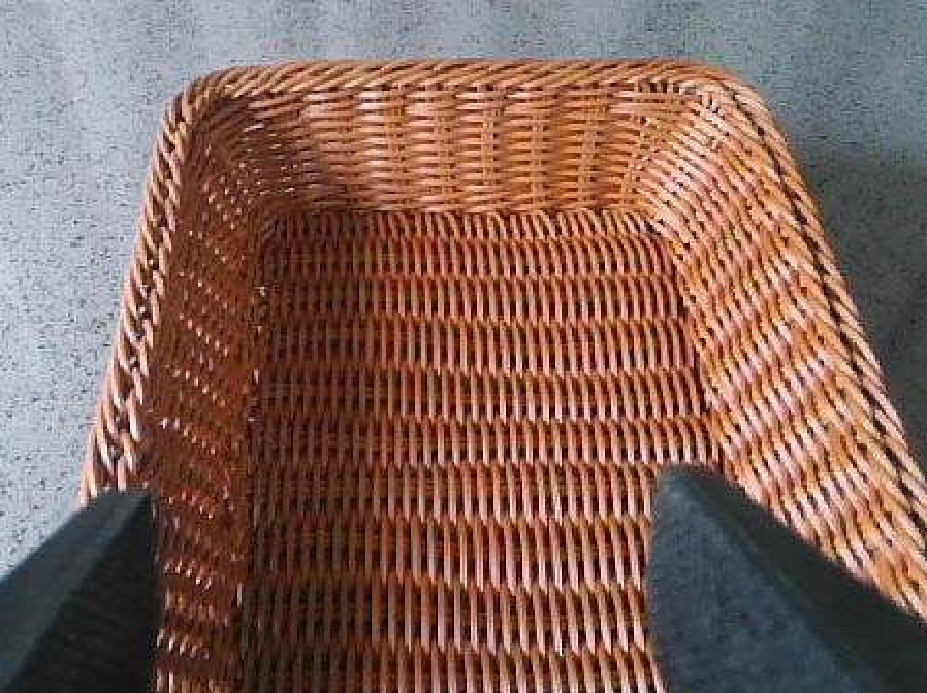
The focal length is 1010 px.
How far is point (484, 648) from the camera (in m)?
0.32
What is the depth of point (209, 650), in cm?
30.8
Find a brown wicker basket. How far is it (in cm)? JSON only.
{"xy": [442, 298], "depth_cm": 41.2}
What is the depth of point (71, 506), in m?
0.36
